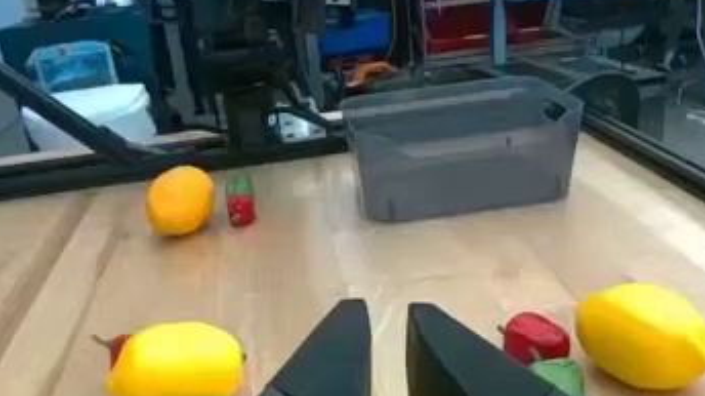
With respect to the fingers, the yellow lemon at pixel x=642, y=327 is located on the right.
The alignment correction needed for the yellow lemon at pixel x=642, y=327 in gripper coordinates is 14.3 cm right and 11.1 cm down.
